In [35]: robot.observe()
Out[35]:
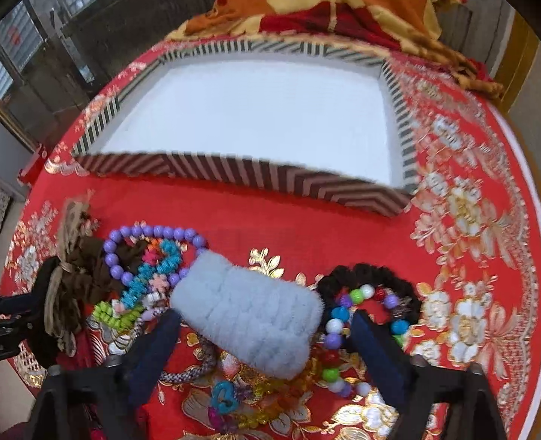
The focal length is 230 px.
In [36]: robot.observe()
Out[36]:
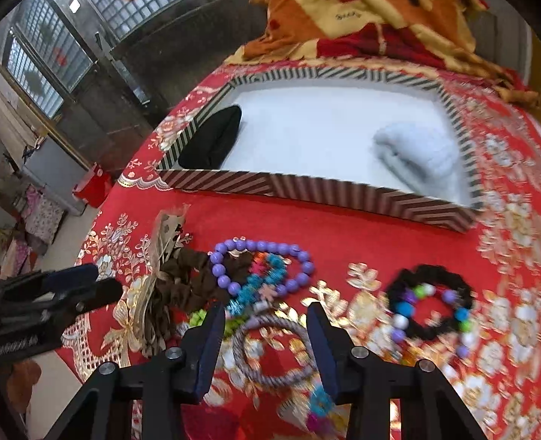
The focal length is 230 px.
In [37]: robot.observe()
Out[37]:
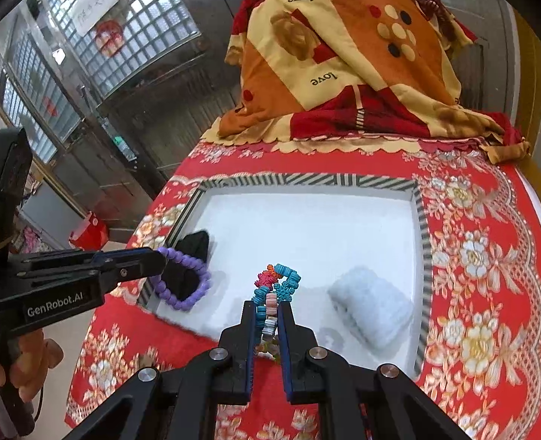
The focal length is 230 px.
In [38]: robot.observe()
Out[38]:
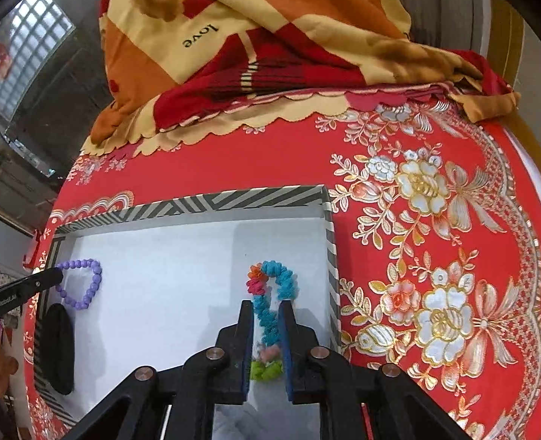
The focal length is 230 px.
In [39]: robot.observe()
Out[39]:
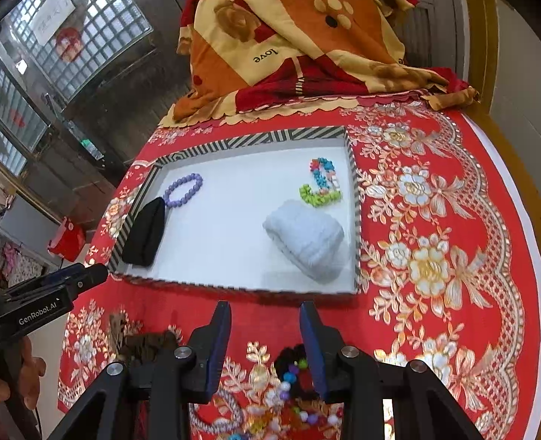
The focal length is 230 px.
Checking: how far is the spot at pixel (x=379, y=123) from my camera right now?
336 millimeters.
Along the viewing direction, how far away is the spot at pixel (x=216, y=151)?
366 millimeters.
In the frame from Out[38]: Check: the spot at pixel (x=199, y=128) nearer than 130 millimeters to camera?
No.
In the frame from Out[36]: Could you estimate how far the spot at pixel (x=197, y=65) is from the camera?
801 millimeters.
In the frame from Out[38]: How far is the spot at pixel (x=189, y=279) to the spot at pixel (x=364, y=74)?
280 millimeters.
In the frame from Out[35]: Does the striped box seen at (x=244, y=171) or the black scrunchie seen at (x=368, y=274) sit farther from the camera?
The striped box.
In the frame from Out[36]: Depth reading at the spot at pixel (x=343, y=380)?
61 millimeters.
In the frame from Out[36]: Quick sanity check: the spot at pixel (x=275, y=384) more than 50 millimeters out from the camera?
Yes.
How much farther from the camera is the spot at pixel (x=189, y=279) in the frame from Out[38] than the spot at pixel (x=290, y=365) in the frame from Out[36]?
27 millimeters.
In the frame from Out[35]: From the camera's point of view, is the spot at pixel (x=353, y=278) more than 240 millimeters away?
No.
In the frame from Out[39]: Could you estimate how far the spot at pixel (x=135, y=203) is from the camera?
337 millimeters.
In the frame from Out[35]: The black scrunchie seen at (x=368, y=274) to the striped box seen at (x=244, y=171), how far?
105 millimeters.
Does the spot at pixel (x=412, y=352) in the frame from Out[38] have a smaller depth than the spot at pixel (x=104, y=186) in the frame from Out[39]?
Yes.
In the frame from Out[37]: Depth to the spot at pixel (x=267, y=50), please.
431 millimeters.
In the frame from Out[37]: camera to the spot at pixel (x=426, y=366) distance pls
150 millimeters.
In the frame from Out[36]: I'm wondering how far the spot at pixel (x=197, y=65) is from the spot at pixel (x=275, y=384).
1080 millimeters.
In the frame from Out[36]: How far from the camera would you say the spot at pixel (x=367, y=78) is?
269 millimeters.
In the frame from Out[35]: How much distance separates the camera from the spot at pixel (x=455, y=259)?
141 millimeters.
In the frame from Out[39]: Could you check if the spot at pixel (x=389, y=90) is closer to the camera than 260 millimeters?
No.
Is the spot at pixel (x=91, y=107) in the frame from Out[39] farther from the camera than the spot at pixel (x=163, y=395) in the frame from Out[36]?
Yes.
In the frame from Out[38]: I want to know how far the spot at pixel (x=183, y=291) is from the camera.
162 millimeters.
